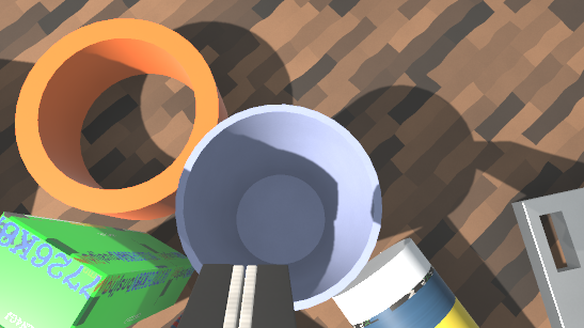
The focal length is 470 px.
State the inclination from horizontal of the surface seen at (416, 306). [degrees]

7

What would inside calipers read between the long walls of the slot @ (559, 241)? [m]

0.013

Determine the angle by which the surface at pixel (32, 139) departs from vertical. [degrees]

90

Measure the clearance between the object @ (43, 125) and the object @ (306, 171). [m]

0.009

